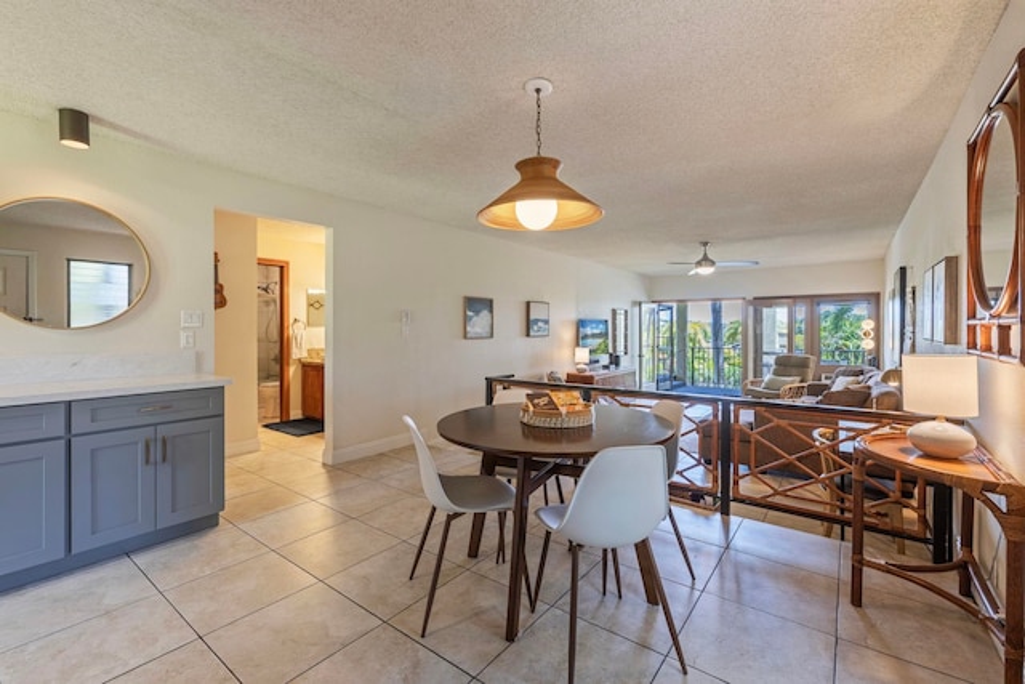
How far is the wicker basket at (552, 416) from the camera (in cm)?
214.1
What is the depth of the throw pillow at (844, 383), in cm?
494.9
